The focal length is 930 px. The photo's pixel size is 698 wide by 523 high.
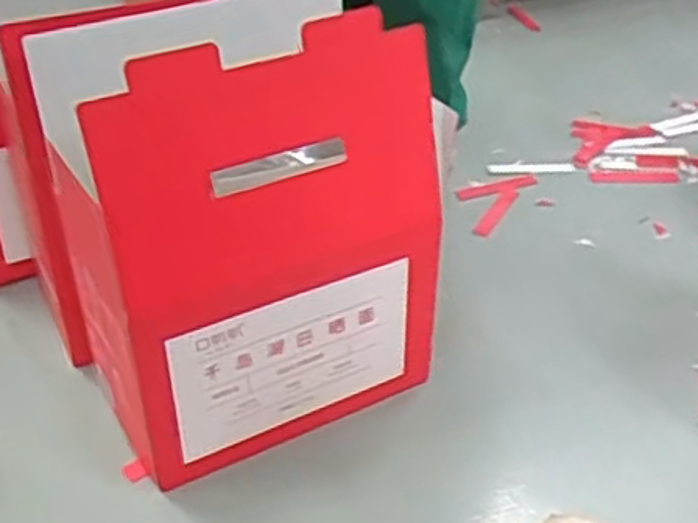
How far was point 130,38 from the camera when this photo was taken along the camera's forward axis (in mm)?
824

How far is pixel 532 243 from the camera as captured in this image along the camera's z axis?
120.3 cm

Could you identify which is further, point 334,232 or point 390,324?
point 390,324

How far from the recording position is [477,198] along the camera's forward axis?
129.3 centimetres

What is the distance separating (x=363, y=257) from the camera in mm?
825

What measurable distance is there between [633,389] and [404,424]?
25.1 cm

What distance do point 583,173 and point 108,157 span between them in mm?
853

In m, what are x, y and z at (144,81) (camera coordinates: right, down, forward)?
(-0.150, -0.131, 0.684)

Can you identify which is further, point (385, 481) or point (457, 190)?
point (457, 190)

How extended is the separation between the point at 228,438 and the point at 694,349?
0.522 meters

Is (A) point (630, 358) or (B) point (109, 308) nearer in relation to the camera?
(B) point (109, 308)

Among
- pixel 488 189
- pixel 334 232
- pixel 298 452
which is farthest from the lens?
pixel 488 189

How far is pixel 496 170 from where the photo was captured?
53.07 inches

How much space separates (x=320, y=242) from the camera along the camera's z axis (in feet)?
2.607

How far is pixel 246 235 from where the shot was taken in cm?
76.4

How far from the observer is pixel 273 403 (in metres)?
0.870

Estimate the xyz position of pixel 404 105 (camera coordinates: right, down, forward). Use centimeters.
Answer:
(4.7, -13.3, 79.8)

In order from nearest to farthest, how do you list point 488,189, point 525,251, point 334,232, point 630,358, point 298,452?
point 334,232 < point 298,452 < point 630,358 < point 525,251 < point 488,189

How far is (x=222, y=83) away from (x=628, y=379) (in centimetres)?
55.3

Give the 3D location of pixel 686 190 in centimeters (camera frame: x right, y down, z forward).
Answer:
(47.0, -9.8, 130.8)

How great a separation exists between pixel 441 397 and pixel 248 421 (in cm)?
21.6

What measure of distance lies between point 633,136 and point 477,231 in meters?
0.376

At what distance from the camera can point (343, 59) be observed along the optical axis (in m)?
0.757
